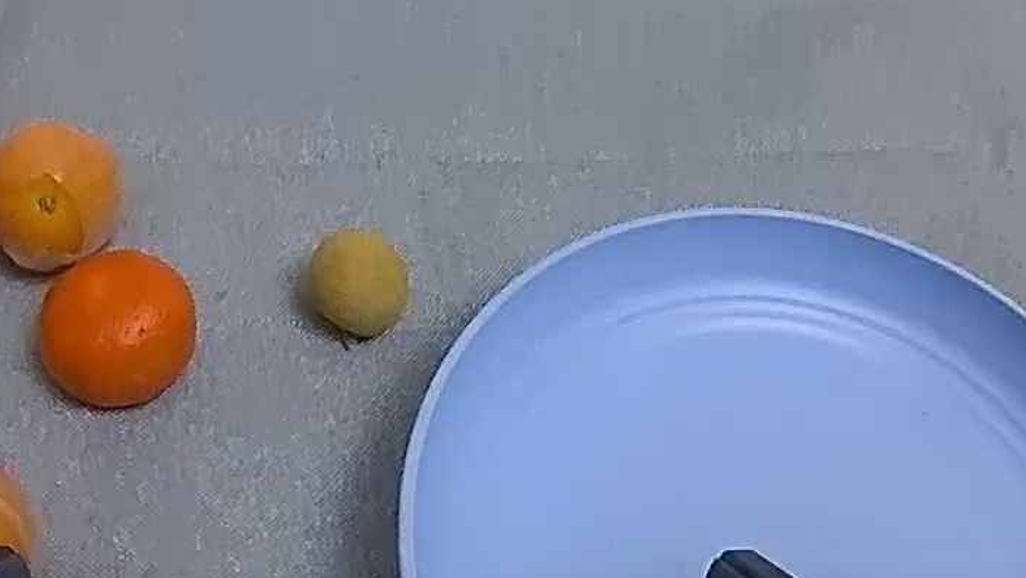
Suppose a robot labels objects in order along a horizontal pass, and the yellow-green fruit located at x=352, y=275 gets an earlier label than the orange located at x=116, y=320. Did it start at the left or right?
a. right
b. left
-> a. right
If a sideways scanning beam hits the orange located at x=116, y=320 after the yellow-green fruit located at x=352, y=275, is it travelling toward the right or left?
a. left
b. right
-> a. left
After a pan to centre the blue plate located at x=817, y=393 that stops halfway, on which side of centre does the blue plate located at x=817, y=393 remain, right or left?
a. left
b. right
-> b. right
